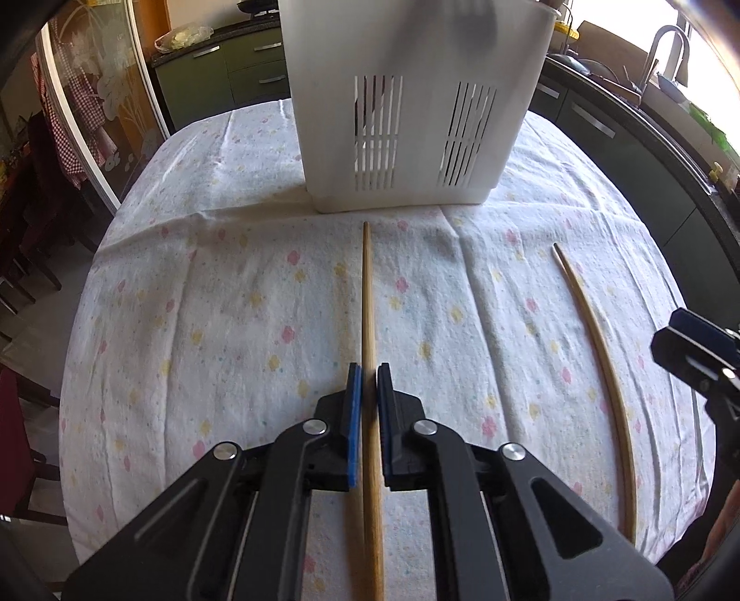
What depth does the camera see the spot at pixel x=508, y=91 at in cm?
Answer: 11.1 cm
Depth of the white holder near x=407, y=107 from the viewer in cm?
Answer: 12.2 cm
Which sits in front relative to the camera, the chopstick near x=369, y=296 or the spot at pixel x=236, y=123?
Answer: the chopstick near x=369, y=296
Compare the spot at pixel x=421, y=163 with the spot at pixel x=158, y=453: which one is closer to the camera?
Answer: the spot at pixel x=158, y=453
distance camera the spot at pixel x=545, y=328
[cm]
Answer: 14.8 cm
